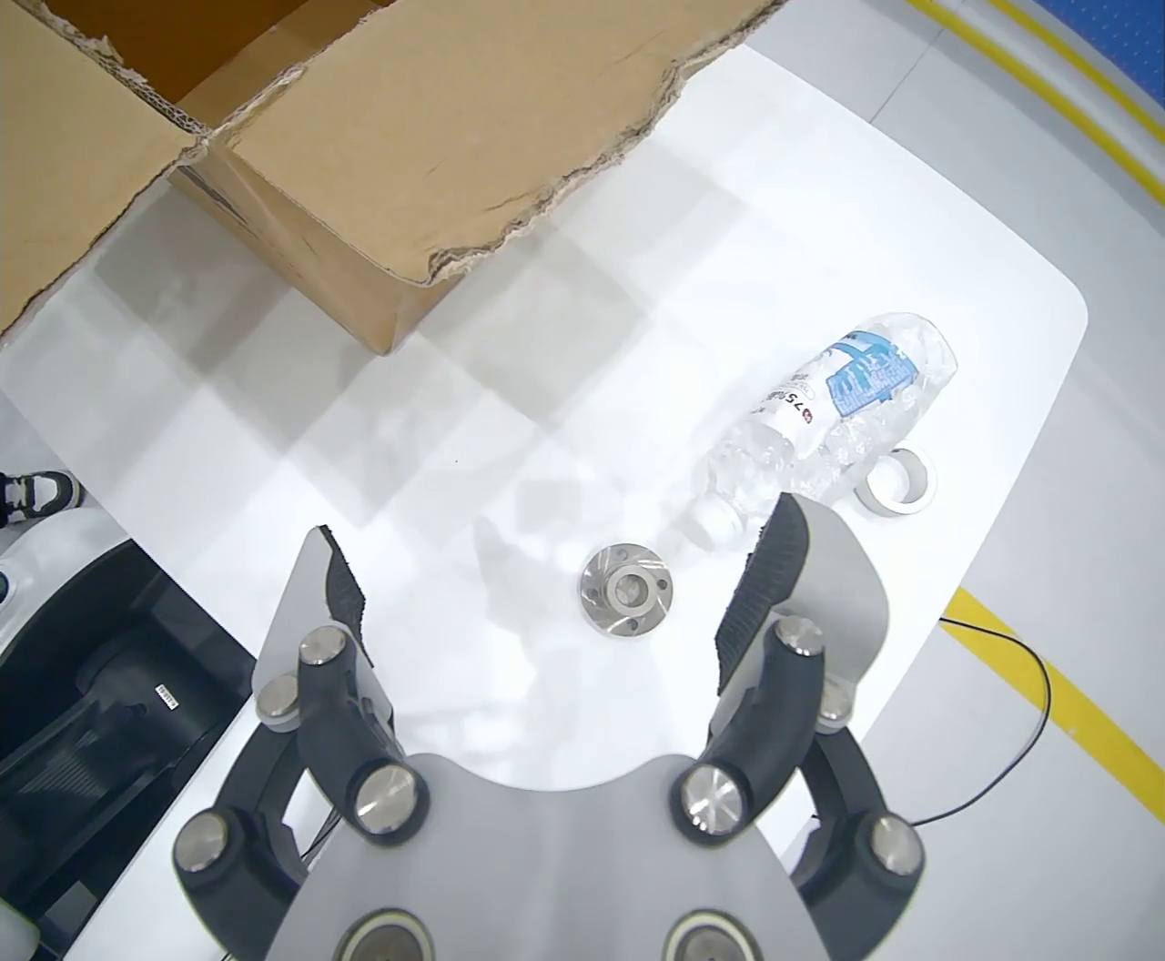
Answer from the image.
(1) Suppose the image is rotated so its right edge becomes the top edge. Would the round metal flange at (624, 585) be below or above the white tape roll?
Solution: Below
(2) Drawing a vertical line through the bottle at (843, 411), how many of the round metal flange and the bottle at (843, 411) lie strictly to its right in the picture: none or one?
Solution: None
